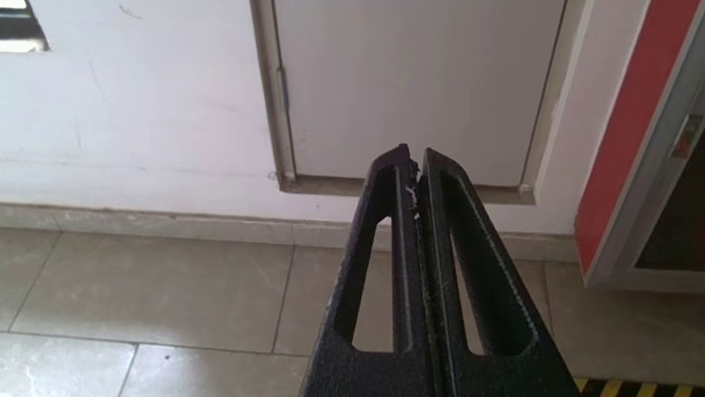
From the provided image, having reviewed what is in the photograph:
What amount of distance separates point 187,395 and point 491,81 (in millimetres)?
854

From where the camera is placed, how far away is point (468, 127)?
3.996ft

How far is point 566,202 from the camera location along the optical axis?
130.2 cm

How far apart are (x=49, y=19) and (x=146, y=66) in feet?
0.586

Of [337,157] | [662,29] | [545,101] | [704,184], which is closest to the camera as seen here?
[662,29]

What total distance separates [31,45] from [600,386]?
1.277 meters

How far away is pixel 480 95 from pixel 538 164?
21.4cm

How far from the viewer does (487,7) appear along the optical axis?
3.365 feet

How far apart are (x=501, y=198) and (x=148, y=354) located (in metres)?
0.822

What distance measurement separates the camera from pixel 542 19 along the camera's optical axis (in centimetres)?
103.2

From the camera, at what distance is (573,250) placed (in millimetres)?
1394

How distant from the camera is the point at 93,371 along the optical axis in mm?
1274

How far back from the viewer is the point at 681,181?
3.251 ft

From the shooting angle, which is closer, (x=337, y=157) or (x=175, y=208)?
(x=337, y=157)

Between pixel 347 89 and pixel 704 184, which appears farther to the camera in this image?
pixel 347 89

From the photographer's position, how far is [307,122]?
4.096 ft

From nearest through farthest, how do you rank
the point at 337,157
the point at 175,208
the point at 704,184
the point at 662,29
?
the point at 662,29, the point at 704,184, the point at 337,157, the point at 175,208

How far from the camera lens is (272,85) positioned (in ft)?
3.883

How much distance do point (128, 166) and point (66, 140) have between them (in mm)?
136

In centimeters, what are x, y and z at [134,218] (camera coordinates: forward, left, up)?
(146.2, 51.7, -4.5)

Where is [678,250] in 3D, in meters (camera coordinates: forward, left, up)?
(1.117, -0.597, -0.093)

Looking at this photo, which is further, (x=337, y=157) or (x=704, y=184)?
(x=337, y=157)

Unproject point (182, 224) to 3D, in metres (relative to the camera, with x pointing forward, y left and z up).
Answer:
(1.460, 0.402, -0.058)
